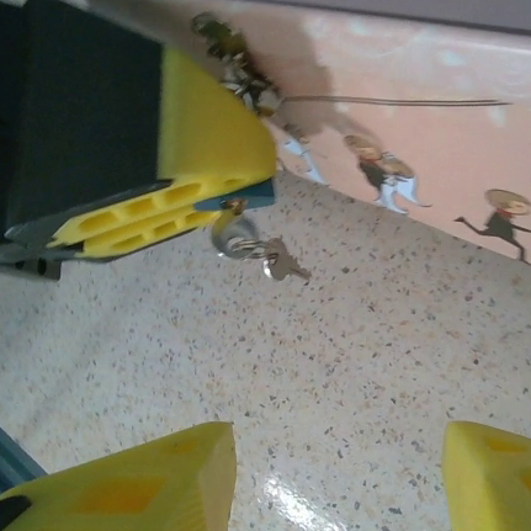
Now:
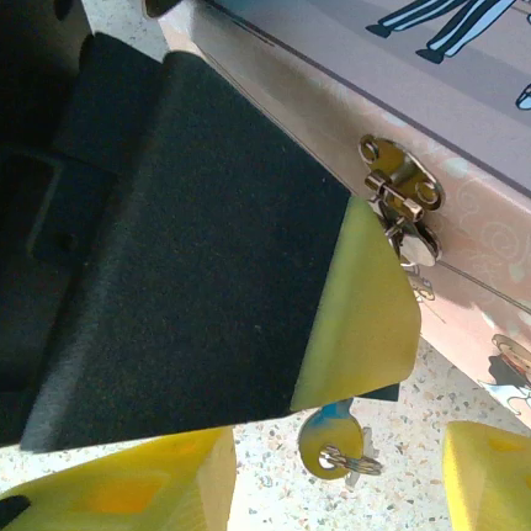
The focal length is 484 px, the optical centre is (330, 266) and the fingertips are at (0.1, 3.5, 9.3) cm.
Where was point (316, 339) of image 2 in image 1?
[162, 132]
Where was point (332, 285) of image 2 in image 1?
[165, 99]
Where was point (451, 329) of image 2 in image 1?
[333, 161]
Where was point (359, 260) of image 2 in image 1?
[182, 82]
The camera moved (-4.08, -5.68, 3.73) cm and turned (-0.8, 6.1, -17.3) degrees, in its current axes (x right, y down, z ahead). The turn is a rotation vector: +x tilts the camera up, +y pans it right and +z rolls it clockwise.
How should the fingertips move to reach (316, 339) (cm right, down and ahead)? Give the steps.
Match in image 1: (162, 132)
Lens distortion: small
With the camera's turn undone = (162, 132) rotated by (0.8, -6.1, 17.3) degrees = (153, 66)
Shift in y = 66 - 339 = -273 px
Pixels from centre = 66 - 266 = -200 px
Depth = (focal length * move down - pixels from centre * move ahead) / shift = (484 * (-5.68) - (-200) * 3.73) / (-273) = (-2749.12 - (-746)) / (-273) = -2003.12 / (-273) = 7.3 cm
Right of the camera = (x - centre x) * depth / focal length = (316 - 330) * 7.3 / 484 = -0.2 cm
Down from the camera = (y - centre y) * depth / focal length = (339 - 266) * 7.3 / 484 = 1.1 cm
From the fingertips = (right, down, depth) - fingertips = (-0.2, 1.1, 7.3) - (0.1, 3.5, 9.3) = (-0.3, -2.4, -2.0) cm
Would closing now pinch that exact spot? no
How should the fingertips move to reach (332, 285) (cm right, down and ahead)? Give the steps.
Match in image 1: (165, 99)
Lens distortion: small
With the camera's turn undone = (165, 99) rotated by (0.8, -6.1, 17.3) degrees = (167, 34)
Shift in y = 34 - 285 = -251 px
Pixels from centre = 34 - 266 = -232 px
Depth = (focal length * move down - pixels from centre * move ahead) / shift = (484 * (-5.68) - (-232) * 3.73) / (-251) = (-2749.12 - (-865.36)) / (-251) = -1883.76 / (-251) = 7.5 cm
Right of the camera = (x - centre x) * depth / focal length = (332 - 330) * 7.5 / 484 = 0.0 cm
Down from the camera = (y - centre y) * depth / focal length = (285 - 266) * 7.5 / 484 = 0.3 cm
From the fingertips = (right, down, depth) - fingertips = (0.0, 0.3, 7.5) - (0.1, 3.5, 9.3) = (-0.1, -3.2, -1.8) cm
Would closing now pinch that exact spot? no
